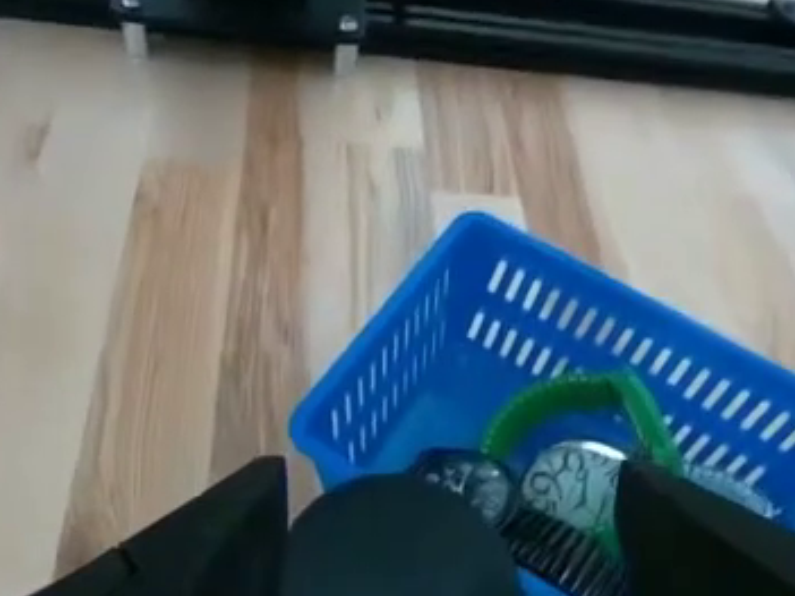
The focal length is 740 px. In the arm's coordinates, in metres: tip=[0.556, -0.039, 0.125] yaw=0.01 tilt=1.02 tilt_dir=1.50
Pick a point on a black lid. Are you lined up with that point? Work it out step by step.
Black lid: pixel (420, 542)
Going straight down, the gripper lands at: (420, 565)
Error right in the picture ≈ 0.000 m
Error up in the picture ≈ 0.004 m
Picture right, in the arm's axes = (cos(yaw), sin(yaw)) = (cos(0.01), sin(0.01)) = (1.000, 0.010)
Picture up, in the arm's axes = (-sin(yaw), cos(yaw)) = (-0.010, 1.000)
Move = error right · picture right + error up · picture up = 0.000 · (1.000, 0.010) + 0.004 · (-0.010, 1.000) = (0.000, 0.004) m
Goal = tip + move = (0.556, -0.039) + (0.000, 0.004) = (0.556, -0.035) m
Distance to move = √(0.000² + 0.004²) = 0.004 m
Lined up (within 0.02 m)? 0.004 < 0.02, so yes
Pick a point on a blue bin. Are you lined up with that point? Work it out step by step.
Blue bin: pixel (501, 316)
Going straight down, the gripper lands at: (420, 565)
Error right in the picture ≈ 0.047 m
Error up in the picture ≈ 0.130 m
Picture right, in the arm's axes = (cos(yaw), sin(yaw)) = (cos(0.01), sin(0.01)) = (1.000, 0.010)
Picture up, in the arm's axes = (-sin(yaw), cos(yaw)) = (-0.010, 1.000)
Move = error right · picture right + error up · picture up = 0.047 · (1.000, 0.010) + 0.130 · (-0.010, 1.000) = (0.046, 0.130) m
Goal = tip + move = (0.556, -0.039) + (0.046, 0.130) = (0.602, 0.091) m
Distance to move = √(0.046² + 0.130²) = 0.138 m
Lined up (within 0.02 m)? 0.138 ≥ 0.02, so no
